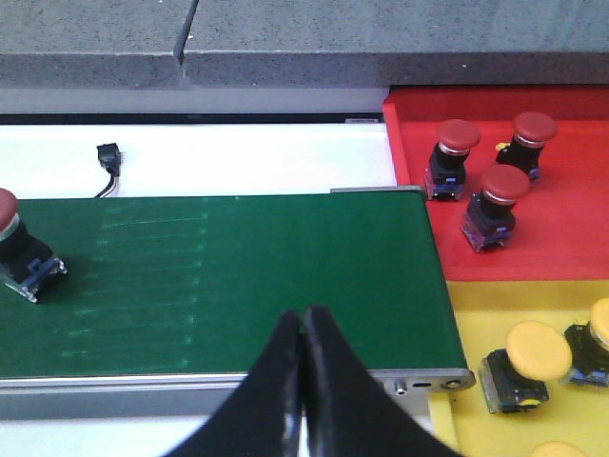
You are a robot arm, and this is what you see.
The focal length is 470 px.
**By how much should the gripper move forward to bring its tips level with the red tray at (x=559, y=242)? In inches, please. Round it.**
Around 12 in.

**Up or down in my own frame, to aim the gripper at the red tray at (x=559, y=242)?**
Down.

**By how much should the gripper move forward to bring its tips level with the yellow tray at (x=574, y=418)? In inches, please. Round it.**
Around 6 in.

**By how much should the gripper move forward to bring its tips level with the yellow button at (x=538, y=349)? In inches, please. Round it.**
Around 6 in.

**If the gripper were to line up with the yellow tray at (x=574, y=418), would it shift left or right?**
Right.

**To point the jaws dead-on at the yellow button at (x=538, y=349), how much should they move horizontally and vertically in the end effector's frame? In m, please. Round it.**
Right by 0.14 m; down by 0.10 m.

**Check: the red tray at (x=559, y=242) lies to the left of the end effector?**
No.

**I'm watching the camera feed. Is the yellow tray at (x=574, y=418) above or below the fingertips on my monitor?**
Below.

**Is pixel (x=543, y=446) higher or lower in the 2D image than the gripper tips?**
Lower.

